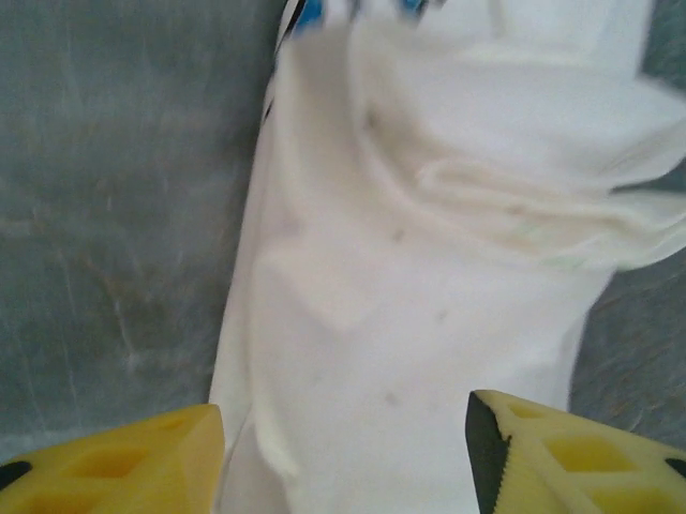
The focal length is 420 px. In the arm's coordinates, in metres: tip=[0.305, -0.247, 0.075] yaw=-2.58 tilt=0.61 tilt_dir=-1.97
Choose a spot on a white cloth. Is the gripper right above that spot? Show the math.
White cloth: pixel (436, 230)
Going straight down, the gripper lands at: (267, 349)
Gap right in the image ~ 0.074 m
Gap up in the image ~ 0.036 m
Image right, in the arm's axes = (cos(yaw), sin(yaw)) = (cos(-2.58), sin(-2.58)) = (-0.846, -0.533)
Image up, in the arm's axes = (-sin(yaw), cos(yaw)) = (0.533, -0.846)
Move = gap right * image right + gap up * image up = 0.074 * (-0.846, -0.533) + 0.036 * (0.533, -0.846) = (-0.043, -0.070) m
Goal = tip + move = (0.305, -0.247) + (-0.043, -0.070) = (0.262, -0.317) m
Length of the move = sqrt((-0.043)**2 + (-0.070)**2) = 0.082 m
Lined up (within 0.02 m)? 0.082 >= 0.02, so no
